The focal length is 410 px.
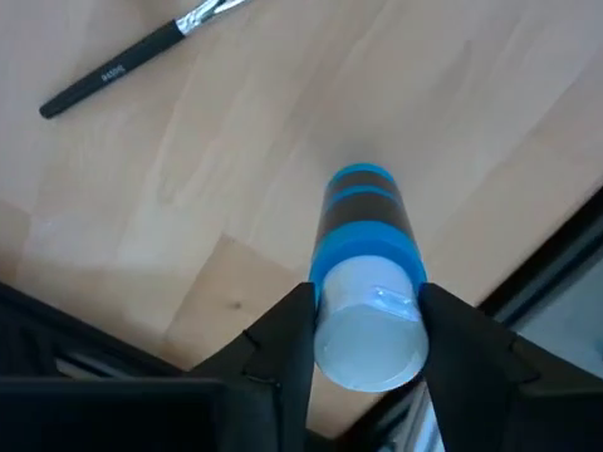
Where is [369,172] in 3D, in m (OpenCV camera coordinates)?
(0.028, -0.022, 0.164)

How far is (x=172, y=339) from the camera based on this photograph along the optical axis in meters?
0.260

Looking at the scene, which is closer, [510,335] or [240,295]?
[510,335]

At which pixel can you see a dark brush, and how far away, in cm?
(128, 68), 18.2 cm

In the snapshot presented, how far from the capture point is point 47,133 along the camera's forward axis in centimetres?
20.6

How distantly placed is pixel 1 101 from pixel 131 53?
0.244 ft

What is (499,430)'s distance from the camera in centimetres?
6.0

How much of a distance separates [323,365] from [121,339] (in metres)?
0.214

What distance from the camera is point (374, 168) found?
0.170m

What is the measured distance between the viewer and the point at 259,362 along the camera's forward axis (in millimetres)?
64

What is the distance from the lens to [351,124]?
7.30 inches

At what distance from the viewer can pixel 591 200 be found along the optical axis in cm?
19.0

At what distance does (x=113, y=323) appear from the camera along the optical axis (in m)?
0.260

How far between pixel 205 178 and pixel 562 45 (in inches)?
6.67

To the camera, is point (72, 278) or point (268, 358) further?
point (72, 278)

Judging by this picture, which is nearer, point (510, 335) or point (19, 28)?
point (510, 335)

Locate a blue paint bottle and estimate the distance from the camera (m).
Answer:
(363,269), 0.100 m

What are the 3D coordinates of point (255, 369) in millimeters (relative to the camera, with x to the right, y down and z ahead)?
(-7, 22, 62)

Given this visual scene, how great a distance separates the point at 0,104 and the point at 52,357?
13.8 centimetres
